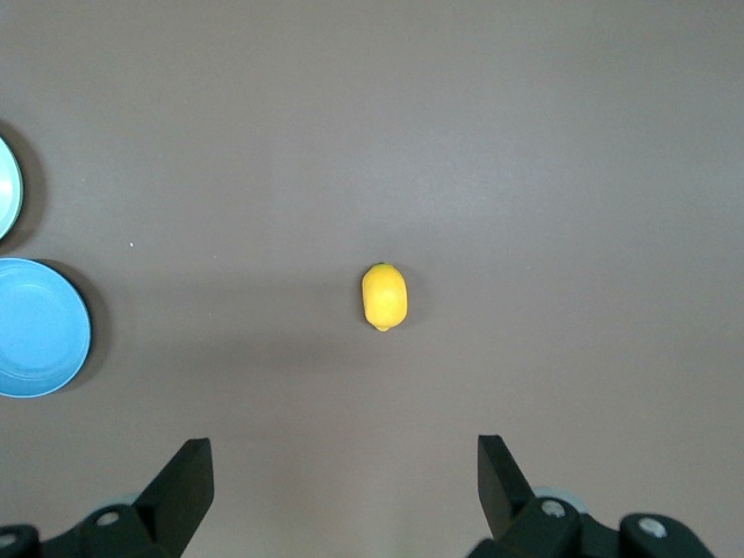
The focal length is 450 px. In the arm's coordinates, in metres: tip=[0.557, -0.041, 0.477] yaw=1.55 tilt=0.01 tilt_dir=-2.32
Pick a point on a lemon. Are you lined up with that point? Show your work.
Lemon: pixel (384, 294)
Going straight down, the gripper lands at: (367, 291)
Error right in the image ≈ 0.022 m
Error up in the image ≈ -0.003 m
Image right, in the arm's axes = (cos(yaw), sin(yaw)) = (cos(1.55), sin(1.55)) = (0.021, 1.000)
Image up, in the arm's axes = (-sin(yaw), cos(yaw)) = (-1.000, 0.021)
Move = error right × image right + error up × image up = 0.022 × (0.021, 1.000) + (-0.003) × (-1.000, 0.021) = (0.003, 0.022) m
Target = tip + move = (0.557, -0.041) + (0.003, 0.022) = (0.560, -0.019) m
Length of the move = √(0.003² + 0.022²) = 0.022 m
Lined up (within 0.02 m)? 0.022 ≥ 0.02, so no
